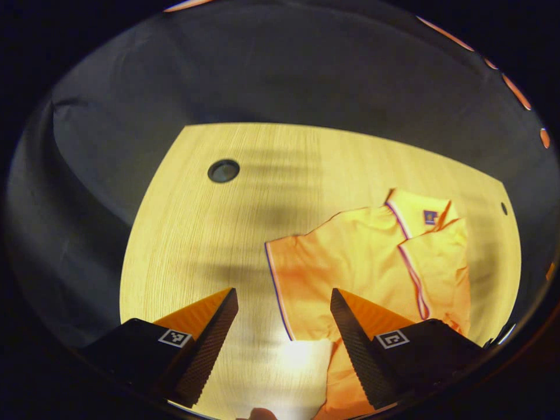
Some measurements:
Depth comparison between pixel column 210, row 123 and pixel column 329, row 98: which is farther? pixel column 210, row 123
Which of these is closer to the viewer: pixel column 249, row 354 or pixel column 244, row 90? pixel column 249, row 354
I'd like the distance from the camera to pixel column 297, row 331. approx. 185 millimetres
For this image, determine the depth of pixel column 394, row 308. approx. 191 millimetres
